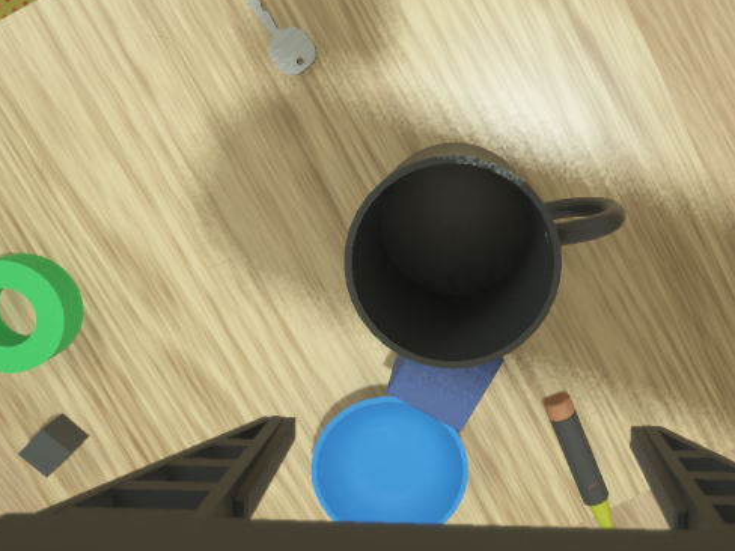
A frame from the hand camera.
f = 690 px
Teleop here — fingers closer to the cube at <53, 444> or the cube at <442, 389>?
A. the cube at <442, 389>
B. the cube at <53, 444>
A
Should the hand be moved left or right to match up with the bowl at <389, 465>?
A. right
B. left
B
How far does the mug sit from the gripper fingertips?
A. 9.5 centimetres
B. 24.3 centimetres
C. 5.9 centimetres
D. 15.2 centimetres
B
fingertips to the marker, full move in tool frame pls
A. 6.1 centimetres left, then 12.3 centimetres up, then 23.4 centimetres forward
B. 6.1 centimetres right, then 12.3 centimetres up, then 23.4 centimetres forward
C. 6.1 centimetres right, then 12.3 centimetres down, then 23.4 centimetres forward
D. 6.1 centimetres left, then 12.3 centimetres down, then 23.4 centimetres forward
C
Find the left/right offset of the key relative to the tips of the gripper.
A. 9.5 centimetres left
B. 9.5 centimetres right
A
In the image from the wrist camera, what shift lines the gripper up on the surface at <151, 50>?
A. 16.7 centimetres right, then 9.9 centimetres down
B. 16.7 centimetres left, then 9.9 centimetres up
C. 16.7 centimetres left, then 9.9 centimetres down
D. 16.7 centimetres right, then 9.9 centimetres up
B
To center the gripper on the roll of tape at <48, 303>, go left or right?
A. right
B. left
B
